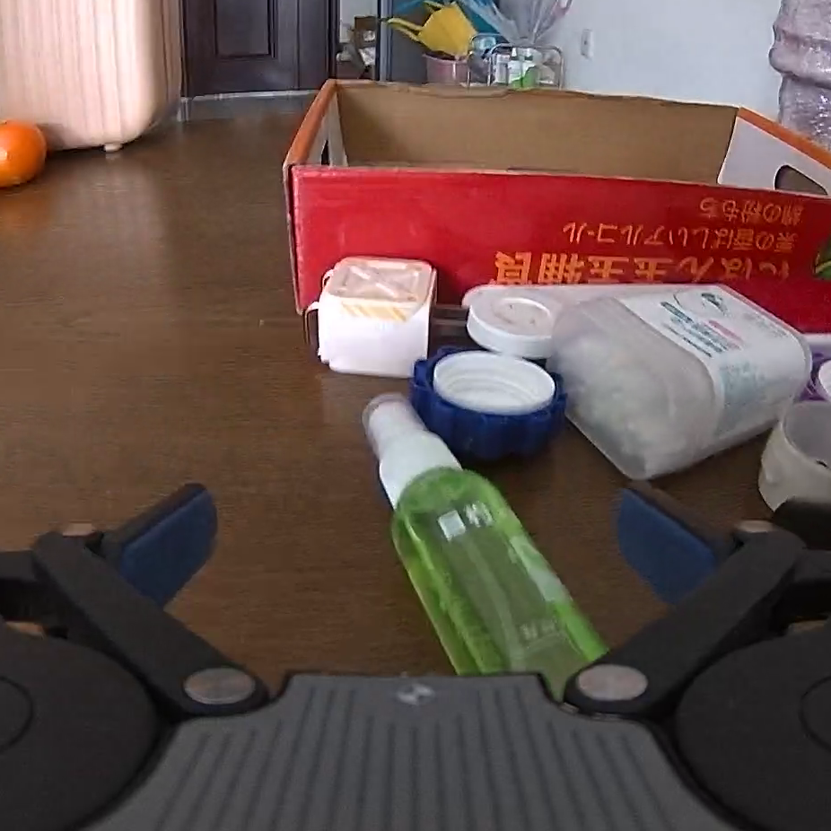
- If a gradient fades the image to black at its top edge, which of the green bottle at (x=476, y=563) or the round white lid would be dimmed more?
- the round white lid
- Which image half, right or left, should the arm drop a lid in so it shares a side with the part of the red box at (x=602, y=231)?
- right
